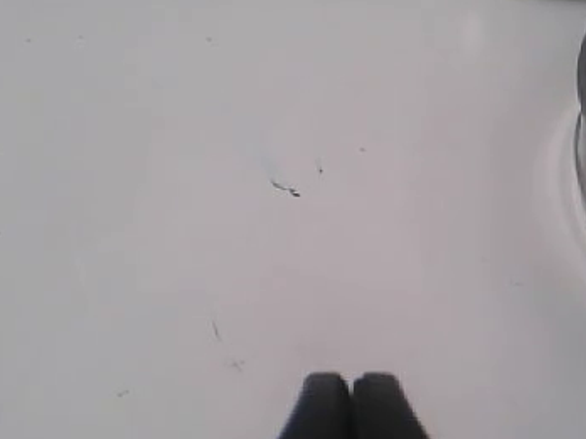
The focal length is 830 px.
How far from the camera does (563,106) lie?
0.34m

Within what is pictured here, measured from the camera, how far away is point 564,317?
0.27 m

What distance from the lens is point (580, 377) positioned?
255 mm

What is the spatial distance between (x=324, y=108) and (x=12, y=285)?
0.470 feet

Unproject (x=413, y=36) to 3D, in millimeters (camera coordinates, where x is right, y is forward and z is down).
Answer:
(56, 384, -86)

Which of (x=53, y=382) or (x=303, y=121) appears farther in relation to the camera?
(x=303, y=121)

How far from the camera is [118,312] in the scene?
29.0 centimetres

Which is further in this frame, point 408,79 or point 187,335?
point 408,79

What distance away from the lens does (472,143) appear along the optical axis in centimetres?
33.1

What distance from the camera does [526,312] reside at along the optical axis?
0.27m

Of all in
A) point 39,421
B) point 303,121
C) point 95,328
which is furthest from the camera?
point 303,121

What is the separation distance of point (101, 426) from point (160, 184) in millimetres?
105

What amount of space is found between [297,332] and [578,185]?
12.3 centimetres

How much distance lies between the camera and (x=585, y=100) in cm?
27.4

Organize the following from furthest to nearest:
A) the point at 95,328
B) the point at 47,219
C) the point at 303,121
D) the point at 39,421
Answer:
the point at 303,121 > the point at 47,219 > the point at 95,328 > the point at 39,421

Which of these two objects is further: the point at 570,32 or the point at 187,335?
the point at 570,32

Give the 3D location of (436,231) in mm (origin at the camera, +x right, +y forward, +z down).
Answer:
(53, 301, 4)

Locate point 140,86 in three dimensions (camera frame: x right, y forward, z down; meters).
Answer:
(-0.068, 0.376, -0.060)

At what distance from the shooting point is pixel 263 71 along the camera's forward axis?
376 mm

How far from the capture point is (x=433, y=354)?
0.873 feet

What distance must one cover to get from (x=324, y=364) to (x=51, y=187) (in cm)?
13.9

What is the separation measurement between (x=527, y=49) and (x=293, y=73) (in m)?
0.11
